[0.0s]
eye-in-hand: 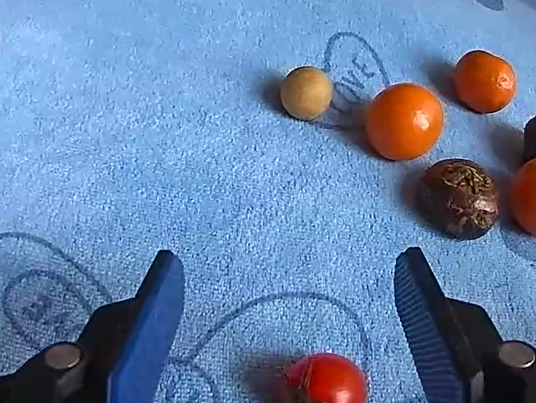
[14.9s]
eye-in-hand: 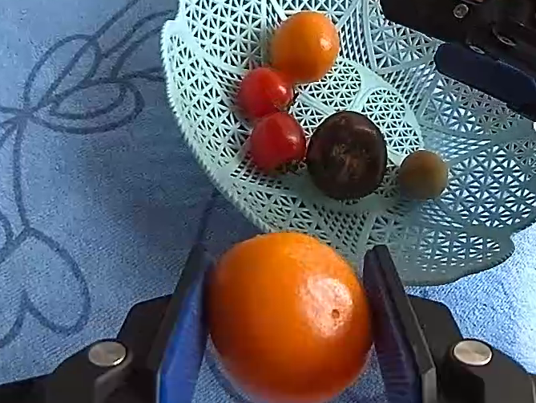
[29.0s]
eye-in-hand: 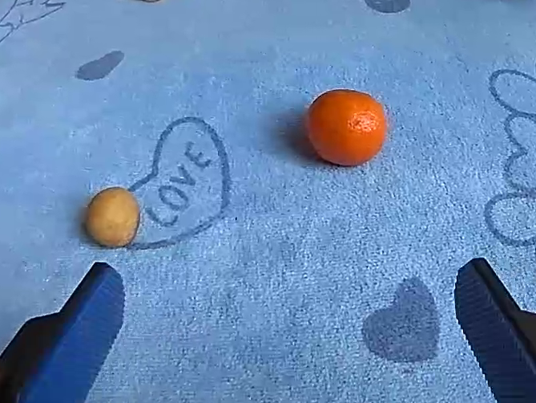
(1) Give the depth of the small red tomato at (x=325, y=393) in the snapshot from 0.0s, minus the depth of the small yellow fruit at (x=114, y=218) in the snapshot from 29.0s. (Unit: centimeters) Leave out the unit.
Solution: -7.0
